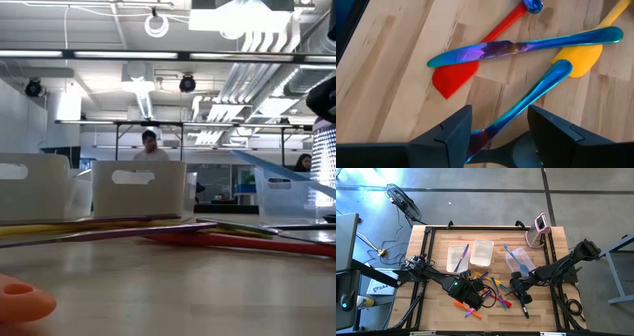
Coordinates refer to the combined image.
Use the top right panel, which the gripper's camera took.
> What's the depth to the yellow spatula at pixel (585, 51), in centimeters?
Somewhere near 17.6 cm.
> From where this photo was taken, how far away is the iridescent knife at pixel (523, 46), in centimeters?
Depth: 17.9 cm.
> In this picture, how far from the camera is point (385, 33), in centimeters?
Depth: 20.7 cm.
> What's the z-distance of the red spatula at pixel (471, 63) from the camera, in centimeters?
The camera is 18.3 cm from the red spatula at pixel (471, 63).
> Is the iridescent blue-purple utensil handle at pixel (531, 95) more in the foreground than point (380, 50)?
yes
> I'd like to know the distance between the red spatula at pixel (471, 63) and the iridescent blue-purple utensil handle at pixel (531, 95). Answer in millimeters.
I'd say 80 mm.
